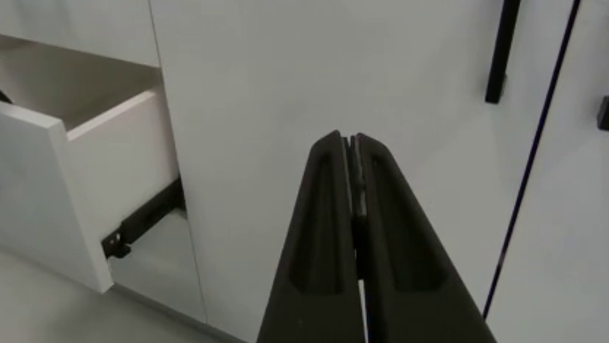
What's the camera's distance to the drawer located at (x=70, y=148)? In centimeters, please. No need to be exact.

49 cm

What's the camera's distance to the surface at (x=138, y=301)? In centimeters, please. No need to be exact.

90 cm

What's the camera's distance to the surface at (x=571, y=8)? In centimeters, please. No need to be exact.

36 cm

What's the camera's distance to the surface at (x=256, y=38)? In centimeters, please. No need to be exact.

48 cm

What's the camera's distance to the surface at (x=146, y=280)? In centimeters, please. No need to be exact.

83 cm

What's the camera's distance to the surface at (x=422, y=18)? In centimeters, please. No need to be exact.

40 cm

